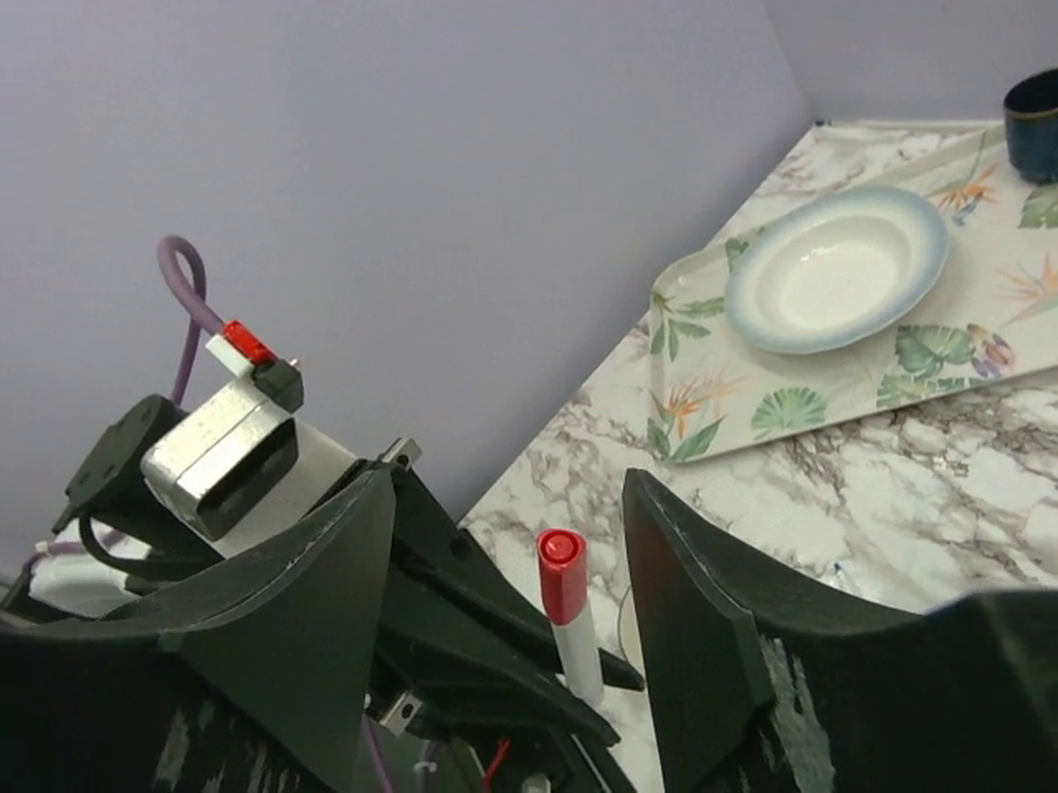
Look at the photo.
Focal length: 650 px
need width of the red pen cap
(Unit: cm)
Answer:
1.1 cm
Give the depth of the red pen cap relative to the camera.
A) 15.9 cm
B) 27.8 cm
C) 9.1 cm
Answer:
A) 15.9 cm
